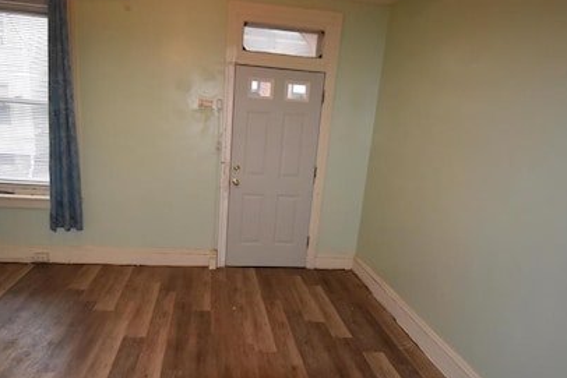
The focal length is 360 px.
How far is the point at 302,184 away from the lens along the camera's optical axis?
3.52 meters

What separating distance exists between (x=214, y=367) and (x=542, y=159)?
80.2 inches

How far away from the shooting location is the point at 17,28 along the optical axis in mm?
2883

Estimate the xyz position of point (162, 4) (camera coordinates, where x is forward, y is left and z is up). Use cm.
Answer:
(303, 102, 153)

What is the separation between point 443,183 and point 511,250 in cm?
67

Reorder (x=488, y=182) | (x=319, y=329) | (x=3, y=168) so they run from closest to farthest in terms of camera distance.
1. (x=488, y=182)
2. (x=319, y=329)
3. (x=3, y=168)

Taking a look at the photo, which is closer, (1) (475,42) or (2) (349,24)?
(1) (475,42)

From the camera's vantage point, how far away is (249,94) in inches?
129

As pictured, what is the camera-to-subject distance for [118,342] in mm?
2189

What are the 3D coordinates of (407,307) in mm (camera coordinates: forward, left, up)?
(2717, -924, -905)

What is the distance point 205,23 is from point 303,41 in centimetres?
92

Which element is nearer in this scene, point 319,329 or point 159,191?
point 319,329

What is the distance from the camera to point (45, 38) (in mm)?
2930

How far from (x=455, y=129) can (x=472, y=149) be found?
8.8 inches

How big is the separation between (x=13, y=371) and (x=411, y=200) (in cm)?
280

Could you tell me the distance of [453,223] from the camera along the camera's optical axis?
91.2 inches

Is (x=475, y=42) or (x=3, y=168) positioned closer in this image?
(x=475, y=42)

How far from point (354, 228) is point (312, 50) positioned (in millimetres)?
1768

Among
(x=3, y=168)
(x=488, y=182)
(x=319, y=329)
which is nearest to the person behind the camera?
(x=488, y=182)

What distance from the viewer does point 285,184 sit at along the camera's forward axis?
3490 mm

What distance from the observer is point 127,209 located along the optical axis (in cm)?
327

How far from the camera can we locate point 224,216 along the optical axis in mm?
3423

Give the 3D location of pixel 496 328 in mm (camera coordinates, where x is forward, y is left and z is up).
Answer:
(1940, -1129, -752)
